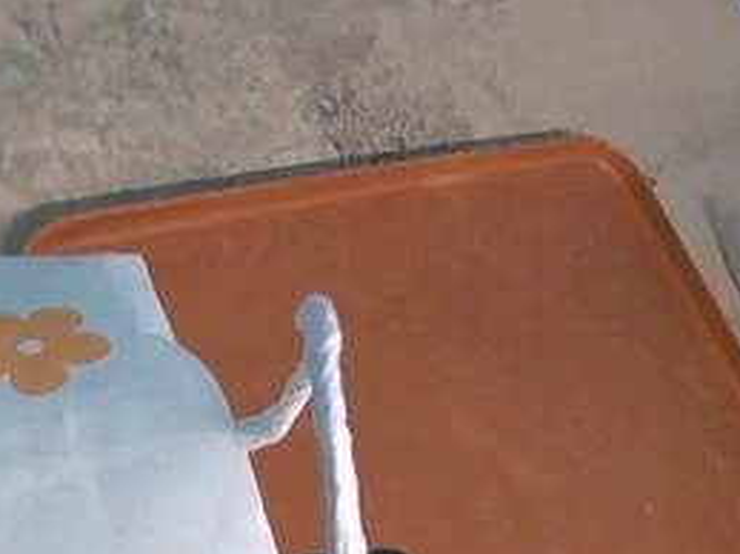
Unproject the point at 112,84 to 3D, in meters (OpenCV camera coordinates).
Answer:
(-0.109, -0.082, 0.467)

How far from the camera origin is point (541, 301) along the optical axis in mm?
546

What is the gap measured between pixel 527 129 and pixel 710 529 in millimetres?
227

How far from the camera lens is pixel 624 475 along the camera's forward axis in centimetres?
52.4

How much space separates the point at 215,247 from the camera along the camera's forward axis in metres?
0.453

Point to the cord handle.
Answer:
[332, 424]

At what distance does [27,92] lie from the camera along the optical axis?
1.441ft

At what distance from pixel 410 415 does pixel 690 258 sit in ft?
0.742

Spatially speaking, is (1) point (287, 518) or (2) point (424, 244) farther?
(2) point (424, 244)

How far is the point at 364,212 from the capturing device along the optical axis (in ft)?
1.669

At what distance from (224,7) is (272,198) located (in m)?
0.110

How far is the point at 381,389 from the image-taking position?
0.467m

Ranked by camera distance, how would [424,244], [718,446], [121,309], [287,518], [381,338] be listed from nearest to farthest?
[121,309] → [287,518] → [381,338] → [424,244] → [718,446]

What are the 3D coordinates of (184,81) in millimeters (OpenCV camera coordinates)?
(-82, -87, 489)

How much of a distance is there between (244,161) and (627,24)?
1.153ft

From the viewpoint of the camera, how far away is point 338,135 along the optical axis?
1.731ft

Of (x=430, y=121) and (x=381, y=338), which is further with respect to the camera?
(x=430, y=121)

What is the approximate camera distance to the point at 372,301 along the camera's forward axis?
1.597ft
